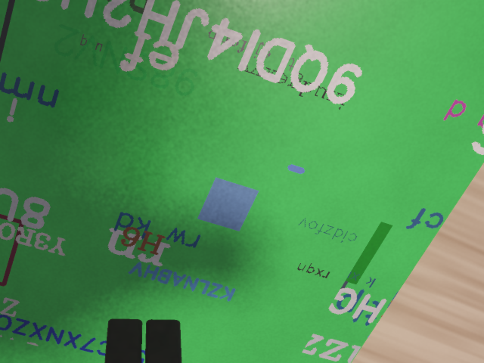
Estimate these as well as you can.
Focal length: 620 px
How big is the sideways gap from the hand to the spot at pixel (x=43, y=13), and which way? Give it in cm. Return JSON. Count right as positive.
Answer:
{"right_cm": -2.3}
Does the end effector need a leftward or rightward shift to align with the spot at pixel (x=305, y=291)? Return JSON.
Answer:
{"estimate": "right"}
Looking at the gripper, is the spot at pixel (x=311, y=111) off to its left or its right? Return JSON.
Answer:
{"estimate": "right"}
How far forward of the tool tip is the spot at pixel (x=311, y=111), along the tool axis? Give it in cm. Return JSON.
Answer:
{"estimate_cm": 4.5}
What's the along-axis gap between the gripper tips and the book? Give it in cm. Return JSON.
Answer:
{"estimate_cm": 4.3}
